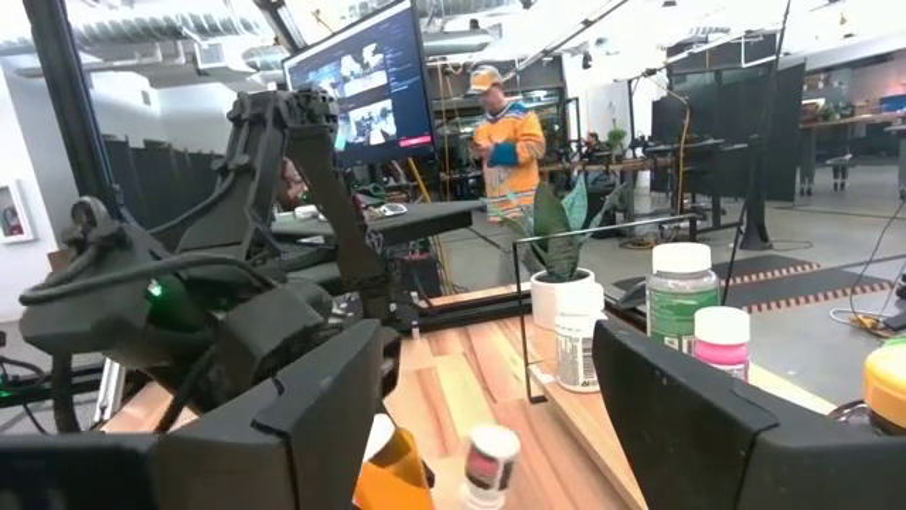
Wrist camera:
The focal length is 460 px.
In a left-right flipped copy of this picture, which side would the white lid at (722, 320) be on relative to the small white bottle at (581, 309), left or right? Left.
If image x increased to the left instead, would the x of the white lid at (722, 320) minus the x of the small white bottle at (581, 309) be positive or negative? Negative.
